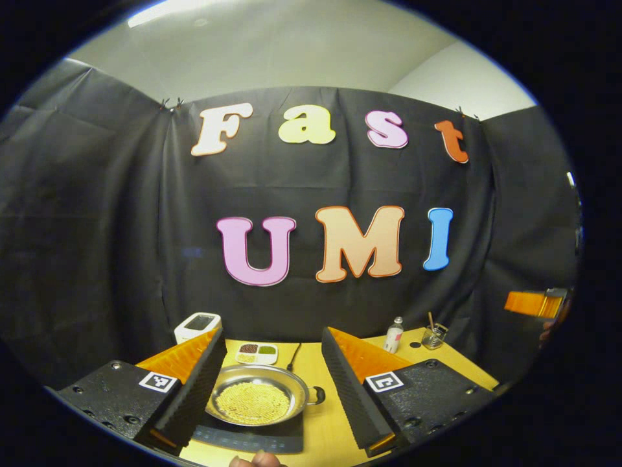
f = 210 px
What is the true 3D distance from point column 189, row 383 to the toaster at column 196, row 325? No need to be exact.
Answer: about 68cm
Under 30cm from the camera, the bottle at column 393, row 334? (yes/no)
Answer: no
Distance of point column 248, row 317 from the lens? No need to be exact.
Answer: about 76cm
What's the distance to the toaster at column 196, row 325 from the camera position? No need to be exact.
Answer: about 57cm
